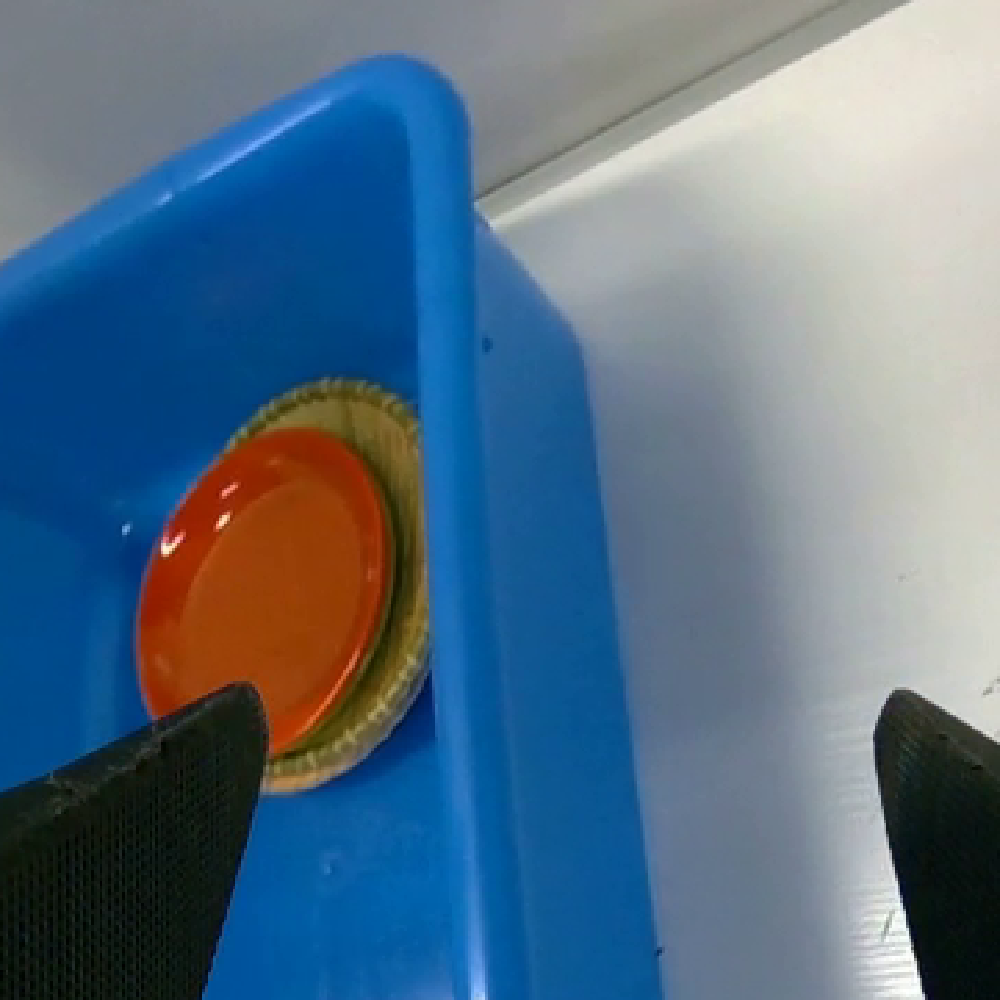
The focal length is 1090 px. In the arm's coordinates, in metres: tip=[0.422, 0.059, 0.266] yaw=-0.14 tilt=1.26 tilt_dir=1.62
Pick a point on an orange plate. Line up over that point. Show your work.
Orange plate: at (272, 555)
Where the gripper would land: (982, 854)
Error right in the picture ≈ -0.282 m
Error up in the picture ≈ 0.138 m
Picture right, in the arm's axes = (cos(yaw), sin(yaw)) = (cos(-0.14), sin(-0.14)) = (0.990, -0.140)
Picture up, in the arm's axes = (-sin(yaw), cos(yaw)) = (0.140, 0.990)
Move = error right × picture right + error up × picture up = -0.282 × (0.990, -0.140) + 0.138 × (0.140, 0.990) = (-0.260, 0.176) m
Goal = tip + move = (0.422, 0.059) + (-0.260, 0.176) = (0.162, 0.235) m
Length of the move = √((-0.260)² + 0.176²) = 0.314 m
Already lined up (within 0.02 m)? 0.314 ≥ 0.02, so no
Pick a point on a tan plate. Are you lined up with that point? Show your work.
Tan plate: at (347, 408)
Where the gripper would land: (982, 854)
Error right in the picture ≈ -0.242 m
Error up in the picture ≈ 0.200 m
Picture right, in the arm's axes = (cos(yaw), sin(yaw)) = (cos(-0.14), sin(-0.14)) = (0.990, -0.140)
Picture up, in the arm's axes = (-sin(yaw), cos(yaw)) = (0.140, 0.990)
Move = error right × picture right + error up × picture up = -0.242 × (0.990, -0.140) + 0.200 × (0.140, 0.990) = (-0.212, 0.232) m
Goal = tip + move = (0.422, 0.059) + (-0.212, 0.232) = (0.210, 0.291) m
Length of the move = √((-0.212)² + 0.232²) = 0.314 m
Lined up (within 0.02 m)? 0.314 ≥ 0.02, so no
